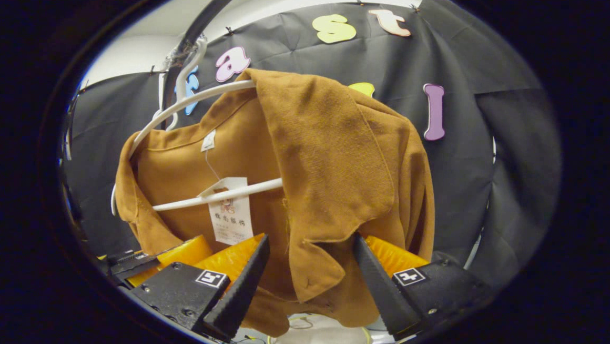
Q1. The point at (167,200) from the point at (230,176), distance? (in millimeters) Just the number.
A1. 99

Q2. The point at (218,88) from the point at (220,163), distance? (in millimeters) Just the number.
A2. 72

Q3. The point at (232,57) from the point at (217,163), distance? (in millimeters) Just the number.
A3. 872

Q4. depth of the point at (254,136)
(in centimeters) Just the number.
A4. 12.4

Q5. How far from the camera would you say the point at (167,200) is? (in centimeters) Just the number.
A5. 14.1

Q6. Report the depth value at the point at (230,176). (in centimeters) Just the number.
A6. 13.4

